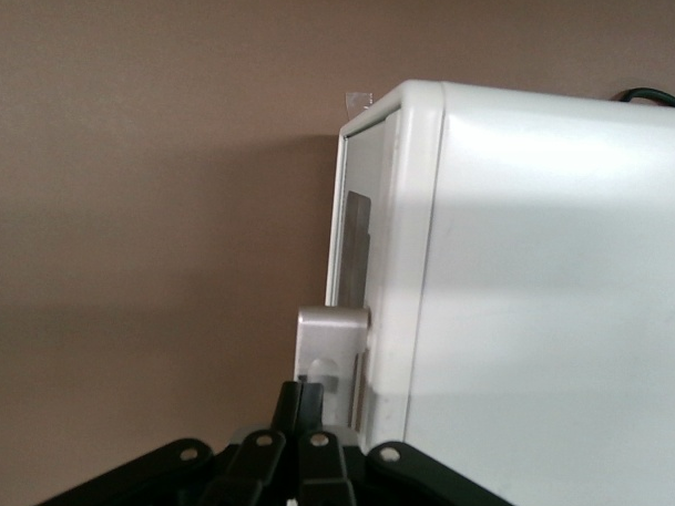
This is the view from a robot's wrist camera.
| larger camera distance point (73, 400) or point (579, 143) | Point (73, 400). |
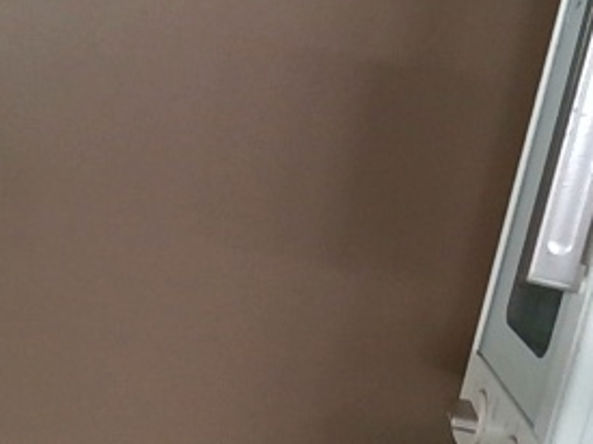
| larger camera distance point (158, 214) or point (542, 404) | Point (158, 214). |
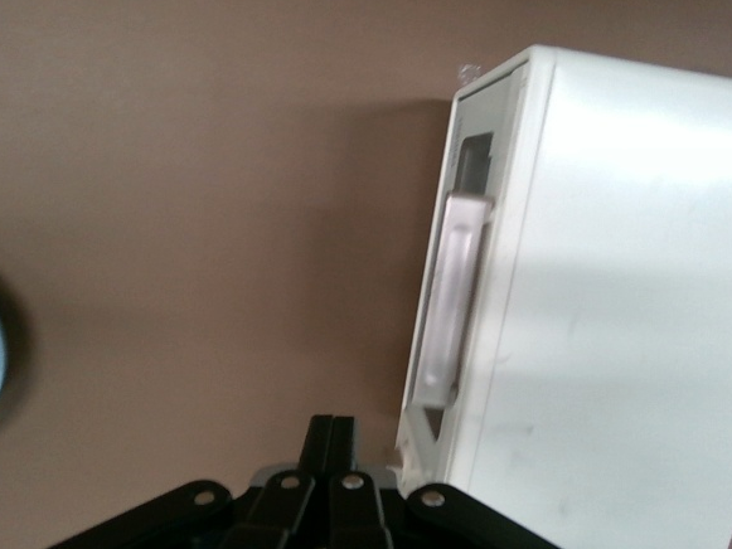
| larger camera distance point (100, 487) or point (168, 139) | Point (100, 487). |
